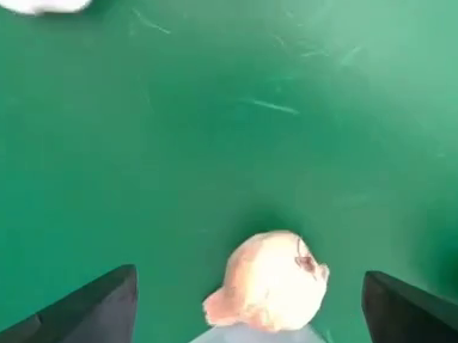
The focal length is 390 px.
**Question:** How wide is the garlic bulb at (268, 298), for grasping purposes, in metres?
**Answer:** 0.043 metres

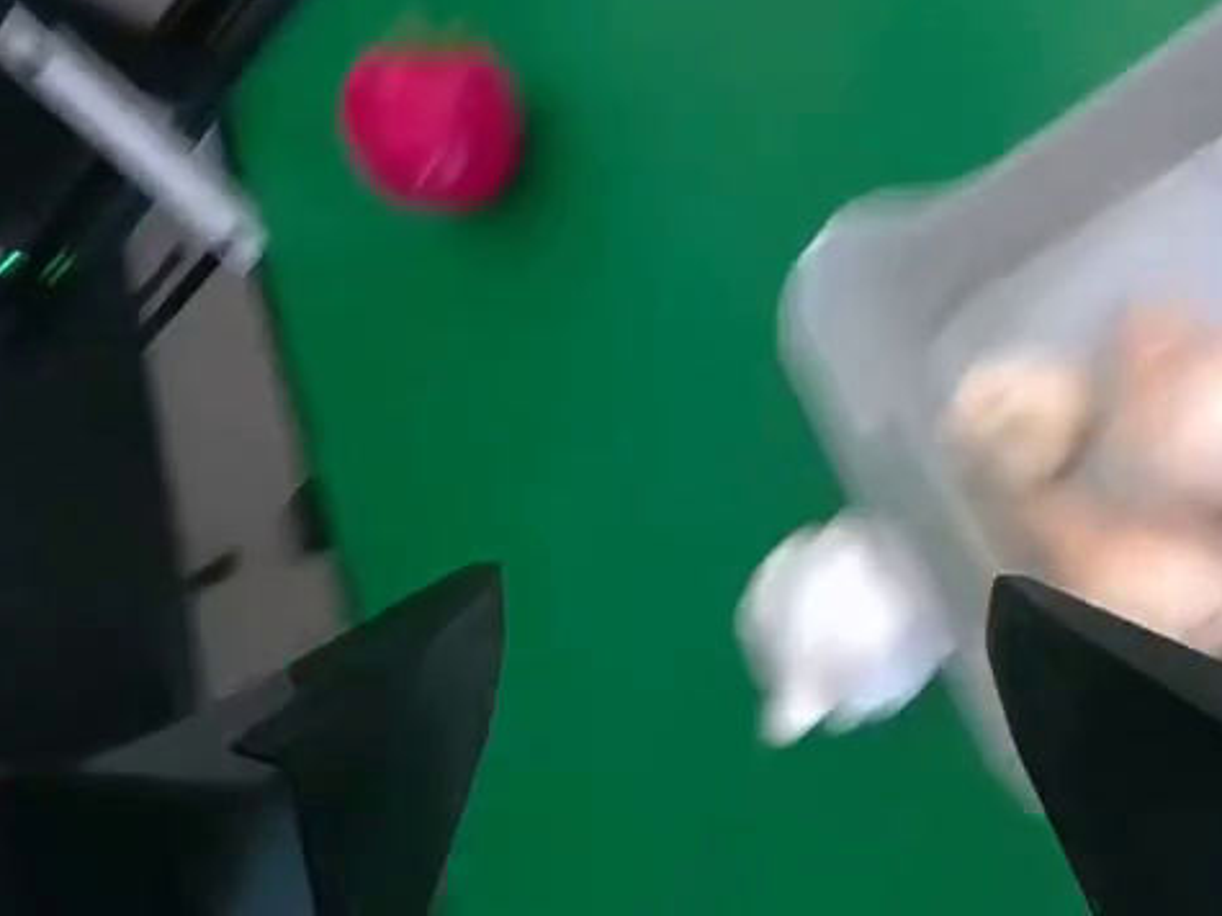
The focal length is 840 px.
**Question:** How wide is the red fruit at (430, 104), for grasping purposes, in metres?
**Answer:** 0.066 metres

